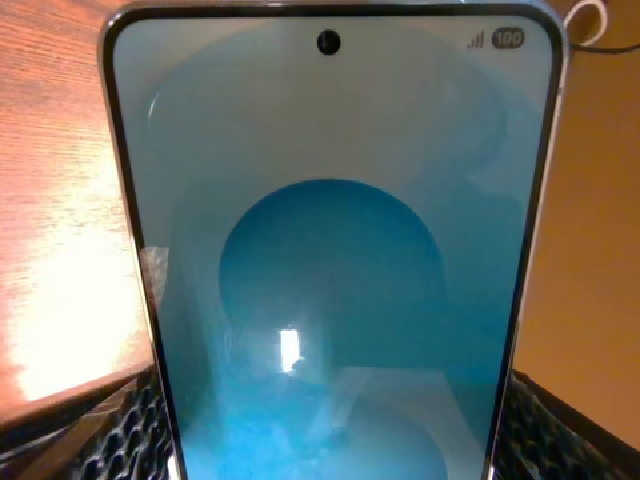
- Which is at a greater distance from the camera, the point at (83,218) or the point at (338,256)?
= point at (83,218)
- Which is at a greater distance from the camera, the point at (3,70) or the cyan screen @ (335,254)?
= point at (3,70)
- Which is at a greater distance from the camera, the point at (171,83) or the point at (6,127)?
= point at (6,127)
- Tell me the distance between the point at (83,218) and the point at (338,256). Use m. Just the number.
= 0.261
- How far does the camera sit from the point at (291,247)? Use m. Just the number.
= 0.078
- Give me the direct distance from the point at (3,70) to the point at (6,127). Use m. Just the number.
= 0.029
